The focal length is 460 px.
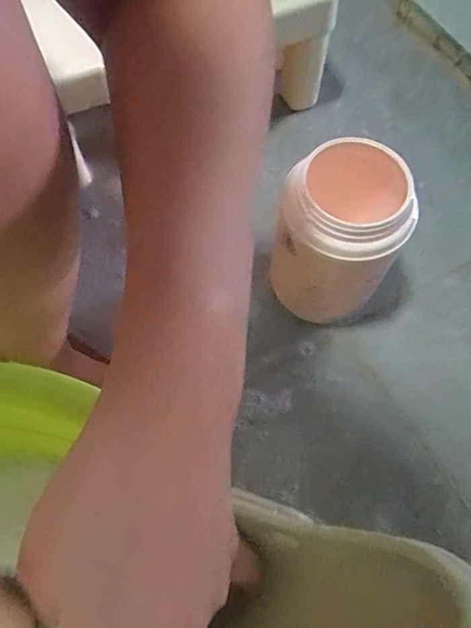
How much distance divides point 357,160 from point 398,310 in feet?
0.654

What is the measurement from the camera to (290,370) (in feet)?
1.711

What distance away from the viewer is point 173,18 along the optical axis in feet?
0.736

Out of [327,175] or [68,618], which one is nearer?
[68,618]

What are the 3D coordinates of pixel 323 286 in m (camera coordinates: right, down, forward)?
(0.091, -0.028, 0.475)

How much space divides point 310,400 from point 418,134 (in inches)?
16.62

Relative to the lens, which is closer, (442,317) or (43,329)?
(43,329)

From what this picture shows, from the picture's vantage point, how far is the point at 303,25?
53.5cm

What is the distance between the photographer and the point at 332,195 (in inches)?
18.71

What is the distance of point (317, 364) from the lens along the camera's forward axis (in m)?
0.525

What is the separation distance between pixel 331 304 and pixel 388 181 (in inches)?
5.39

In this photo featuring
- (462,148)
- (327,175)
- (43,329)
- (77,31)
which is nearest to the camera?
(77,31)

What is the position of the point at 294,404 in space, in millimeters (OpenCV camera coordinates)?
(66, 101, 508)

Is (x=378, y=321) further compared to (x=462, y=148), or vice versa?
(x=462, y=148)

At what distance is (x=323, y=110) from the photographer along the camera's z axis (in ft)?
2.180

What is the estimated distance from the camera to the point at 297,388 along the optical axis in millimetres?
516

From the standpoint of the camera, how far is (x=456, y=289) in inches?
22.08

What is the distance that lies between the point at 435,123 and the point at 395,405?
16.26 inches

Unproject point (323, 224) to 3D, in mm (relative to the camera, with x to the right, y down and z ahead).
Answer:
(74, -76, 386)

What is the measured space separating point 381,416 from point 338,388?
0.054m

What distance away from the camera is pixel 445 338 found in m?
0.535

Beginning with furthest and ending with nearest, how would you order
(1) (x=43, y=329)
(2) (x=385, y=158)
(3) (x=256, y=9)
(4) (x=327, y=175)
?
(4) (x=327, y=175) → (2) (x=385, y=158) → (1) (x=43, y=329) → (3) (x=256, y=9)

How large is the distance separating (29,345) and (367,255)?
0.280 meters
